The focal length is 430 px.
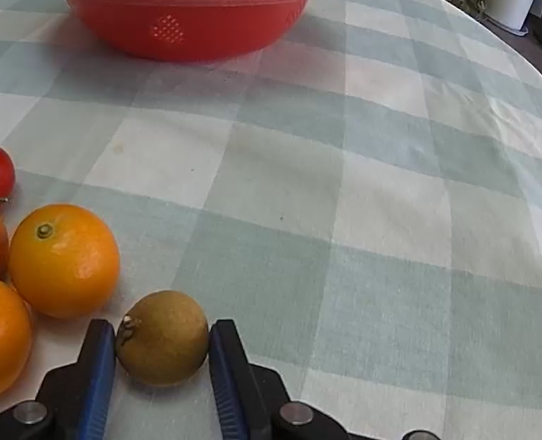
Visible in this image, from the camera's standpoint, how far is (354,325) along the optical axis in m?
0.148

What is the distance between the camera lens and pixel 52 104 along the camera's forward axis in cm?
19.8

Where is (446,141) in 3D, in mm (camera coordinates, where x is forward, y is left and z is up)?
(225, -100, 42)

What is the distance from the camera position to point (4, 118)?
0.618 feet

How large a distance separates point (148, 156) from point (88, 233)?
0.242 ft

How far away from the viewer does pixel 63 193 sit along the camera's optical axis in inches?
6.43

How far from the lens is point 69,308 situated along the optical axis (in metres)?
0.114

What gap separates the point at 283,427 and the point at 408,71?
253 millimetres

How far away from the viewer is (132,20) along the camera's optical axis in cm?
18.8

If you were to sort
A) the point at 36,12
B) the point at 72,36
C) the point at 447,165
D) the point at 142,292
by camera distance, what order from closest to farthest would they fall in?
the point at 142,292
the point at 447,165
the point at 72,36
the point at 36,12

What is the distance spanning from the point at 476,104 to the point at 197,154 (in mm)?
194

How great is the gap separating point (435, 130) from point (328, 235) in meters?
0.109

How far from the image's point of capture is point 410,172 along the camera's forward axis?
0.202 m

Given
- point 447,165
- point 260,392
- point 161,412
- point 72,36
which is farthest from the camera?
point 72,36

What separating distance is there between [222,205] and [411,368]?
9.6cm

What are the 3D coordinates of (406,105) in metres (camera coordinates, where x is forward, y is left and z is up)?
(0.240, -0.082, 0.066)

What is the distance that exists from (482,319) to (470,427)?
0.044 meters

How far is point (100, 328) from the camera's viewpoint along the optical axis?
106mm

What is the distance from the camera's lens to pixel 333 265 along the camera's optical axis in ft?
0.533

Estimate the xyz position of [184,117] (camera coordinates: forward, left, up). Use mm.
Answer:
(201, 41, 50)

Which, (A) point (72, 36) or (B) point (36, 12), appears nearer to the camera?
(A) point (72, 36)

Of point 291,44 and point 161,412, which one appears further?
point 291,44

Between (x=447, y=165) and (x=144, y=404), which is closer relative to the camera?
(x=144, y=404)
